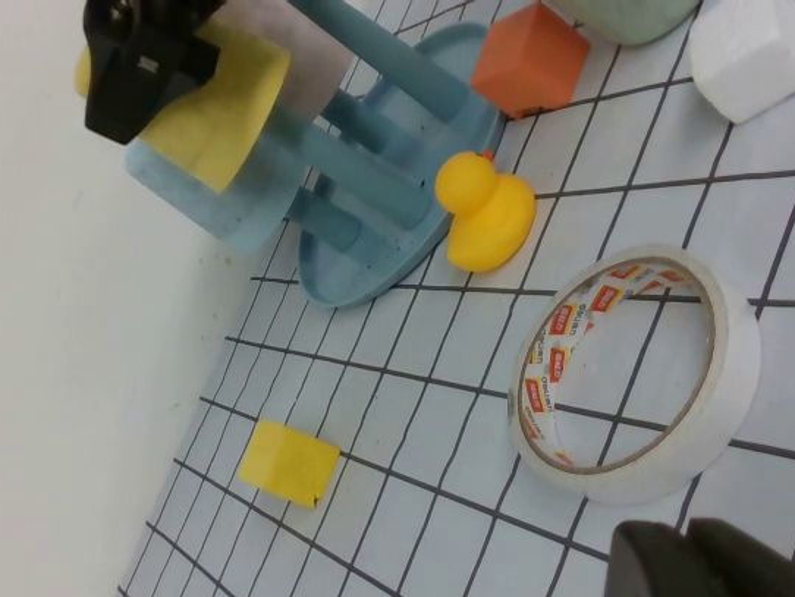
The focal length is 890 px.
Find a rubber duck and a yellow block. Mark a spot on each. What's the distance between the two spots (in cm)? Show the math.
Rubber duck: at (483, 211), depth ≈ 41.3 cm
Yellow block: at (288, 461), depth ≈ 46.0 cm
Offset in the image plane ≈ 15.2 cm
Depth offset = 46.0 - 41.3 = 4.7 cm
Straight-line distance = sqrt(offset in the image plane^2 + depth offset^2) = sqrt(15.2^2 + 4.7^2) = 15.9 cm
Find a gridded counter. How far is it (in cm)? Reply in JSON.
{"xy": [346, 585], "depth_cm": 42.2}
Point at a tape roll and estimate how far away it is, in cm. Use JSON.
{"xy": [635, 373], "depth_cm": 32.9}
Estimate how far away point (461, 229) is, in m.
0.424
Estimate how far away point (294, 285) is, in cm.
61.9
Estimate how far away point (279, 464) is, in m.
0.458
